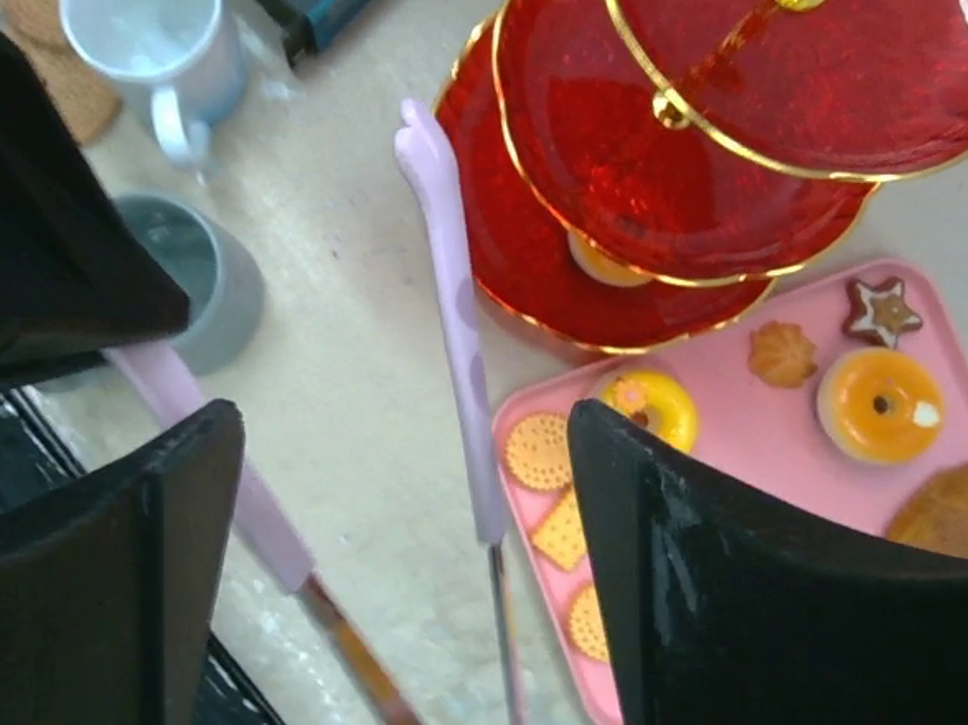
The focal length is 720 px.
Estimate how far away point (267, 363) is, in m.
0.454
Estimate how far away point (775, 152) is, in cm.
22.2
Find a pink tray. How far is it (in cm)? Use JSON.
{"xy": [765, 444], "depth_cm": 45.0}
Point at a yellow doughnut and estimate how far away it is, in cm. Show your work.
Pixel: (878, 394)
Edge pixels: (836, 362), (924, 451)
Apparent span = √((924 − 836)² + (451 − 362)²) = 125 px
Actual span ≈ 7.1 cm
Distance from the camera = focal length × actual span ÷ apparent span = 720 × 7.1 ÷ 125 = 40.9 cm
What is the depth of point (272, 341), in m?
0.455
